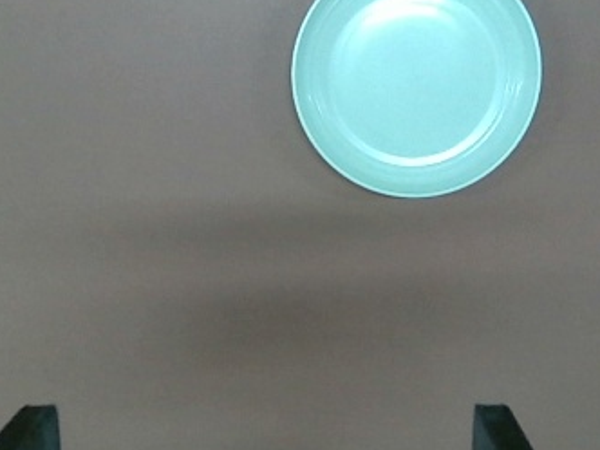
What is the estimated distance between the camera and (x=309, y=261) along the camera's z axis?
607 millimetres

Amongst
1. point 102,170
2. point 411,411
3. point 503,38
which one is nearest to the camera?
point 503,38

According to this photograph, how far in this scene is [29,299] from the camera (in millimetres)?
623

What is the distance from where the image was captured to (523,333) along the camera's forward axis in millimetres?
618

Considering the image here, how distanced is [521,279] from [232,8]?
0.335 m

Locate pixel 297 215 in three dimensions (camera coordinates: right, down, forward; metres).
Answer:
(-0.002, -0.009, 0.598)

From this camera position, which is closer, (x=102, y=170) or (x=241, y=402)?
(x=102, y=170)

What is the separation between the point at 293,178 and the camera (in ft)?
1.937

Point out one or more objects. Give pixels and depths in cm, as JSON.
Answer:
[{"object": "green plate", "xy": [416, 73], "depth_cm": 56.1}]

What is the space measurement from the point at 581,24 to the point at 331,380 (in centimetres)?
37.0

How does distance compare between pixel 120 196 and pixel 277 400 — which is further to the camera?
pixel 277 400

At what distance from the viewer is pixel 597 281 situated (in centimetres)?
60.5

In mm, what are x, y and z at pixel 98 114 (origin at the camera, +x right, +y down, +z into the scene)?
(-168, -93, 582)

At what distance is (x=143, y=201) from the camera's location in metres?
0.599

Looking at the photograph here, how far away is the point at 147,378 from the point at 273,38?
0.318 meters

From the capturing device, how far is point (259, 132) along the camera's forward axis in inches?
22.91

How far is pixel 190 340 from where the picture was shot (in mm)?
628

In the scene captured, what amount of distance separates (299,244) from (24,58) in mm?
277
